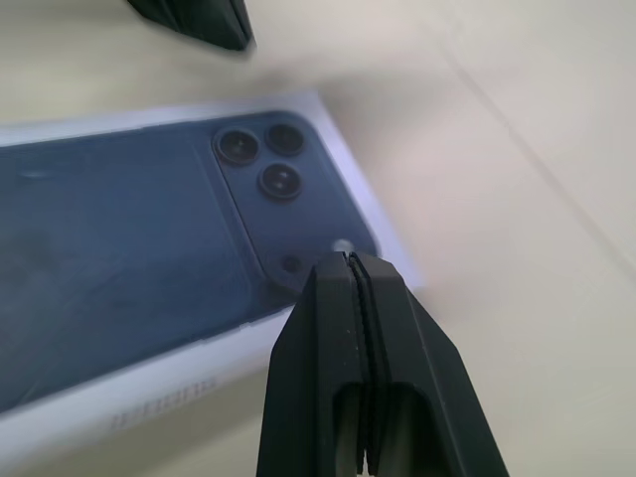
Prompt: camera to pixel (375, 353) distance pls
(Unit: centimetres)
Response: 6.2 cm.

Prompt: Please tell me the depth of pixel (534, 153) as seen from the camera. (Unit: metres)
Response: 0.241 m.

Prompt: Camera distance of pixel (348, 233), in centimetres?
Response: 16.8 cm.

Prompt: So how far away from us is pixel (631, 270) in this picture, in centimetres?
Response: 20.5 cm.

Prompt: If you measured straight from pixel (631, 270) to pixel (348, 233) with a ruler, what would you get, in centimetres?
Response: 15.9 cm.

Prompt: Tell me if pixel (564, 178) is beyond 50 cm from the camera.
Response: No.

